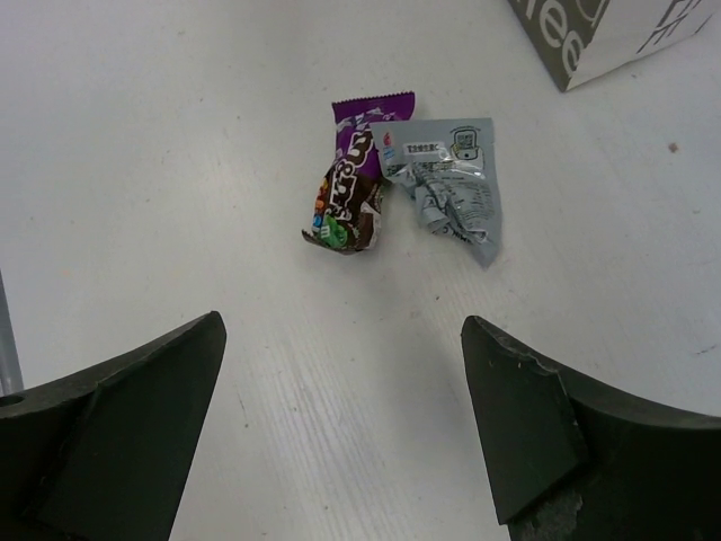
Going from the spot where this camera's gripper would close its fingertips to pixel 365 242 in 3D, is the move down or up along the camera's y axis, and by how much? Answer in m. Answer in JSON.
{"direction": "up", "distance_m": 0.036}

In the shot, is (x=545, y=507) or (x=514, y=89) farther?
(x=514, y=89)

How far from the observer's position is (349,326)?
0.948 feet

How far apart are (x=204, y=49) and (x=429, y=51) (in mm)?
179

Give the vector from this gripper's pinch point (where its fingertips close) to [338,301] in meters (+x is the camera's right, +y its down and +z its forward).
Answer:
(-0.009, -0.001, 0.144)

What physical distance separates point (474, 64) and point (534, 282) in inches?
6.29

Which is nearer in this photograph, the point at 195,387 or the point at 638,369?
the point at 195,387

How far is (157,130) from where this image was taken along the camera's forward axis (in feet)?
1.124

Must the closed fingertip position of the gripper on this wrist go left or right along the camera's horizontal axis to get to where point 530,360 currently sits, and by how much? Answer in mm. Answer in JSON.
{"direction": "right", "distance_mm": 46}

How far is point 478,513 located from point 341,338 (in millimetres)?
131

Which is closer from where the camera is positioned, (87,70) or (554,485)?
(554,485)

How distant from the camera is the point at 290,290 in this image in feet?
0.986

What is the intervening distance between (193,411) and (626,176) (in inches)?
11.23

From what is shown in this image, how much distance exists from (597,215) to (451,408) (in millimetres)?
152

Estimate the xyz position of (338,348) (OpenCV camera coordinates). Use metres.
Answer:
(-0.015, 0.046, 0.288)

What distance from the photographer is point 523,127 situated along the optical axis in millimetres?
296

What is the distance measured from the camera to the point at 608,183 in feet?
0.917

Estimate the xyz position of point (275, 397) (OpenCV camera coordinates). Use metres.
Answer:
(-0.056, 0.078, 0.288)

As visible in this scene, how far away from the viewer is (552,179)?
28.6 cm

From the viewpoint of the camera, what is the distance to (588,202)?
0.279 meters

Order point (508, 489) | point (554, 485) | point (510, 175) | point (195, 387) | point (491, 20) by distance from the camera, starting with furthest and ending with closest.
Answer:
point (491, 20) → point (510, 175) → point (195, 387) → point (508, 489) → point (554, 485)

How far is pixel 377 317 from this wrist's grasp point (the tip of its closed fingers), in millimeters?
139

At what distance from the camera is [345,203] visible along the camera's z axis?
274mm

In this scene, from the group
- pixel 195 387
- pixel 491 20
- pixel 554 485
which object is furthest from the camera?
pixel 491 20

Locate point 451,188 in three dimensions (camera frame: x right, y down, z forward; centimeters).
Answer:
(5.7, -5.6, 28.1)

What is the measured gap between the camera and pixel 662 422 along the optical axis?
6.3 centimetres

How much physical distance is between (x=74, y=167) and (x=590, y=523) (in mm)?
405
